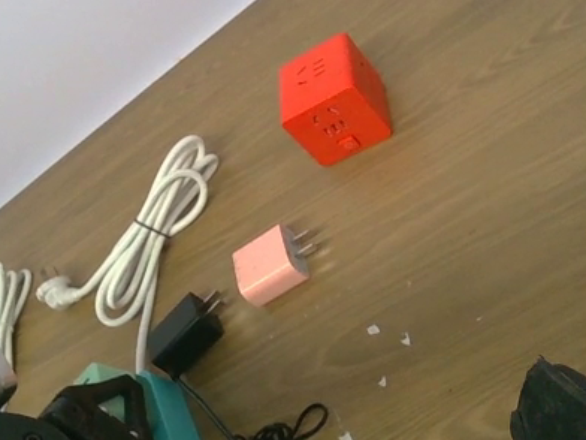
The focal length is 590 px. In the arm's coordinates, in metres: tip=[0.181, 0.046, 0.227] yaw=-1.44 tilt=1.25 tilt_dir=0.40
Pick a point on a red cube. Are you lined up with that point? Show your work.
Red cube: pixel (334, 99)
Spot straight below the gripper: below the picture
Error right in the picture ≈ -0.055 m
Error up in the picture ≈ 0.264 m
Picture right, in the arm's axes = (cos(yaw), sin(yaw)) = (cos(-1.44), sin(-1.44)) = (0.130, -0.991)
Picture up, in the arm's axes = (-sin(yaw), cos(yaw)) = (0.991, 0.130)
Move = error right × picture right + error up × picture up = -0.055 × (0.130, -0.991) + 0.264 × (0.991, 0.130) = (0.254, 0.089) m
New position = tip + move = (0.181, 0.046) + (0.254, 0.089) = (0.435, 0.135) m
Length of the move = √(0.254² + 0.089²) = 0.269 m
Lined up (within 0.02 m)? 0.269 ≥ 0.02, so no
